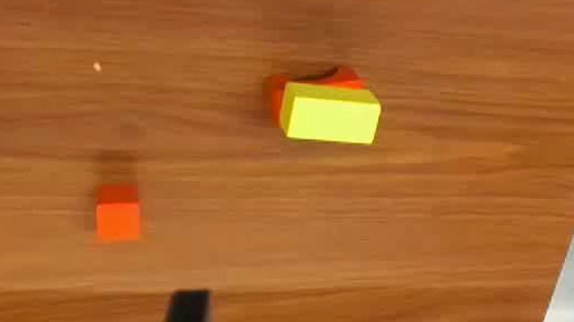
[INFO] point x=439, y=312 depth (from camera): 713 mm
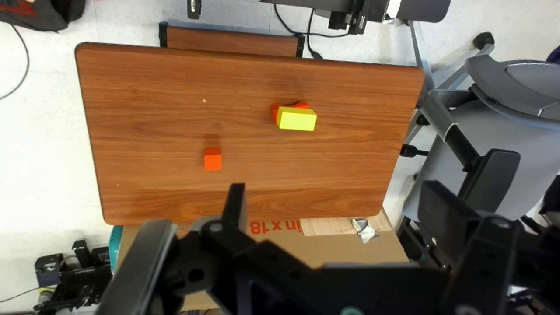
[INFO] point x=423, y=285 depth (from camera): 89 mm
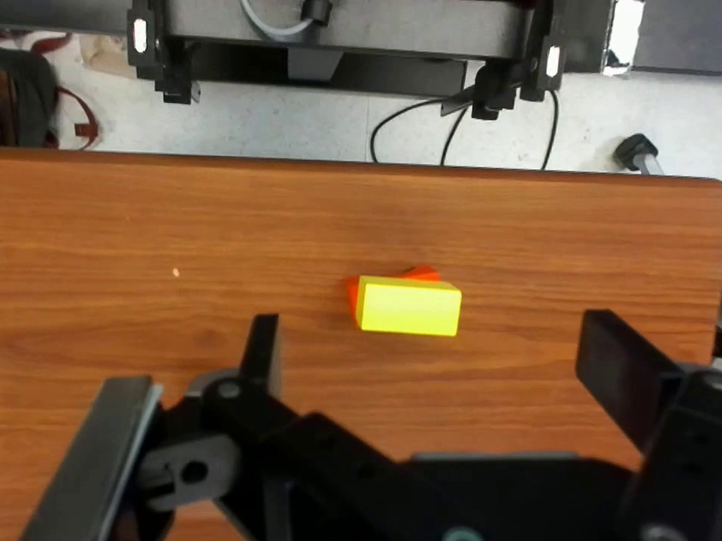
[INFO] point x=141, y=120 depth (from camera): 1062 mm
